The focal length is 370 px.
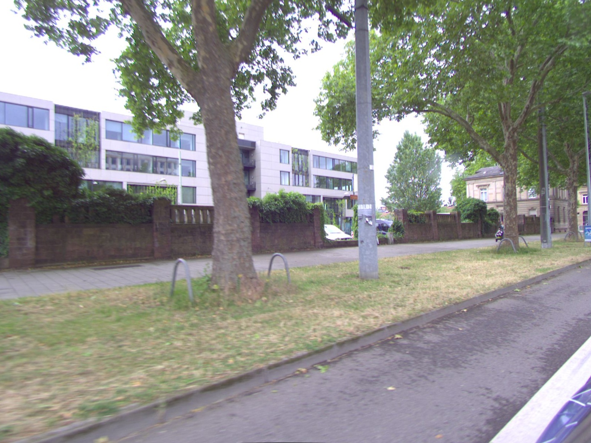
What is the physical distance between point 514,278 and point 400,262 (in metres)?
4.50

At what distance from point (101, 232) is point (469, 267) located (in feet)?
41.6

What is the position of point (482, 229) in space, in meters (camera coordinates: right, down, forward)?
(18.69, 0.79, 37.24)

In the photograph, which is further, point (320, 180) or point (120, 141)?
point (320, 180)

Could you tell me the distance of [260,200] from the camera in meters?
18.4

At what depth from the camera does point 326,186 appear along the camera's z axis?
72581 millimetres

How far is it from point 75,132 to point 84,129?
1107 mm

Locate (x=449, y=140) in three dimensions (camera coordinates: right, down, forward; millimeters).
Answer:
(9257, -4678, 22204)

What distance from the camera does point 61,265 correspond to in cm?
1237

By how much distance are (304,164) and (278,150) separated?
6700 millimetres

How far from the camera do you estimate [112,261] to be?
1351 cm

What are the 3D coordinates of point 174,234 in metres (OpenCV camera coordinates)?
(-5.16, 0.55, 15.44)

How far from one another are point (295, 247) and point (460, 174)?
2815 inches

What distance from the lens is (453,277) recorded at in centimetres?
906

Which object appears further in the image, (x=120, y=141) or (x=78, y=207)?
(x=120, y=141)

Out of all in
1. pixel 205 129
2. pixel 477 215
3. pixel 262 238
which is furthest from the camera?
pixel 477 215

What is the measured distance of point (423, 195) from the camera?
53252 millimetres

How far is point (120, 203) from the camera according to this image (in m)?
14.1

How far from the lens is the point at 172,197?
15307 mm

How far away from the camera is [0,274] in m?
10.2

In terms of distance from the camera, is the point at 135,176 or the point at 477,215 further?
the point at 135,176

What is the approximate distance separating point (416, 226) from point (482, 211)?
41.0ft

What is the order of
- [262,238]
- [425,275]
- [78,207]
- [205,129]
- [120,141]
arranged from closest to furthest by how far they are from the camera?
1. [205,129]
2. [425,275]
3. [78,207]
4. [262,238]
5. [120,141]
